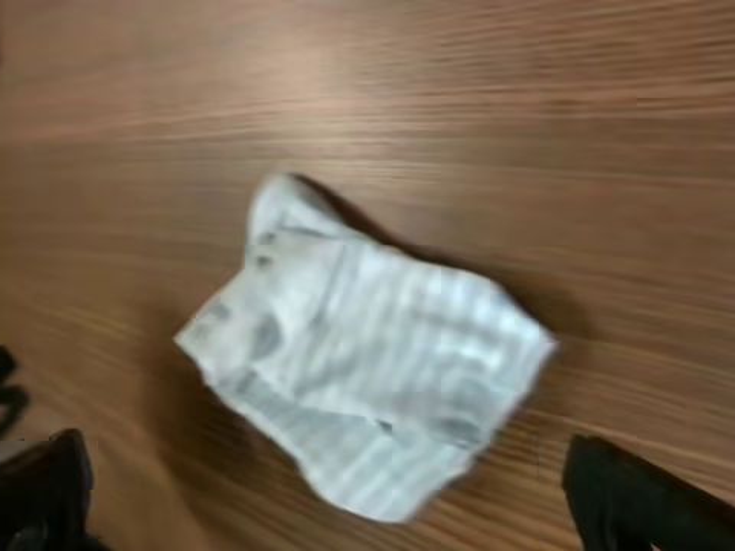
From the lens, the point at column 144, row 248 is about 33.7 cm away.
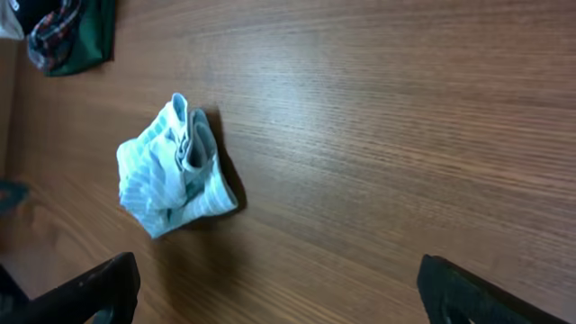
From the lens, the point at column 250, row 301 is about 28.1 cm away.
